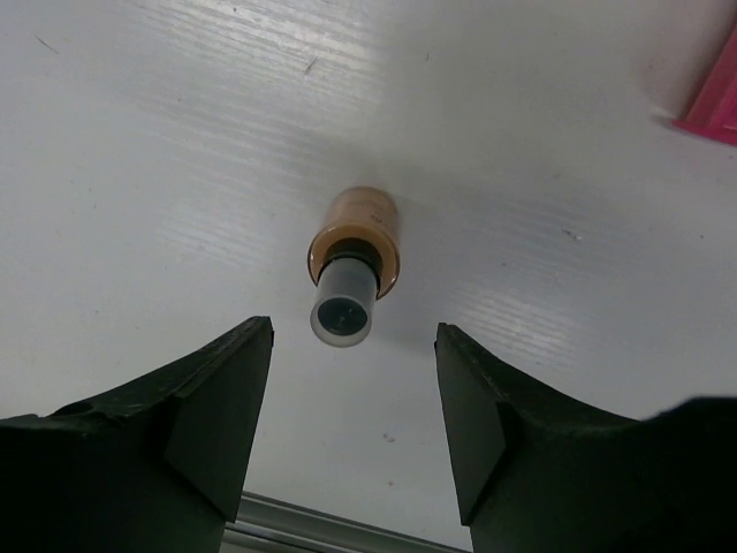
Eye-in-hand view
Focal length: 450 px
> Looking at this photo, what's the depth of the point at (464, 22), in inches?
Roughly 7.2in.
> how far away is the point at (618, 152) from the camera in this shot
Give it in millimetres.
200mm, roughly.
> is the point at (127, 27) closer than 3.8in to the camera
No.
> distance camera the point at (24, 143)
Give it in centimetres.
That's 21.7cm.
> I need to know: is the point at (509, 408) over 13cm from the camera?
No.
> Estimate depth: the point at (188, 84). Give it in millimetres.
About 201mm.
